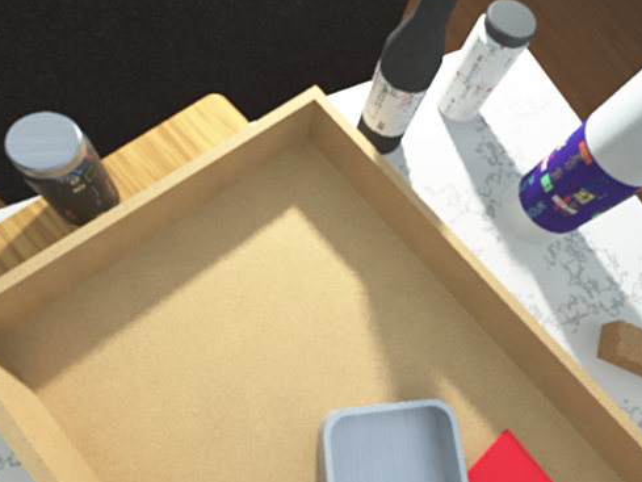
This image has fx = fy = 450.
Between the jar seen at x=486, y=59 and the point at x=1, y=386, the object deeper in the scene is the jar seen at x=486, y=59.
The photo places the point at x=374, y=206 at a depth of 51.9 centimeters.
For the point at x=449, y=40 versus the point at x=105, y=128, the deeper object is the point at x=449, y=40.
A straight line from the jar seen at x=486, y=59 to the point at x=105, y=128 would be 61.5 centimeters long.
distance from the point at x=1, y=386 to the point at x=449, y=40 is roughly 167.2 centimeters
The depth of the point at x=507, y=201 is 54.5 centimeters.
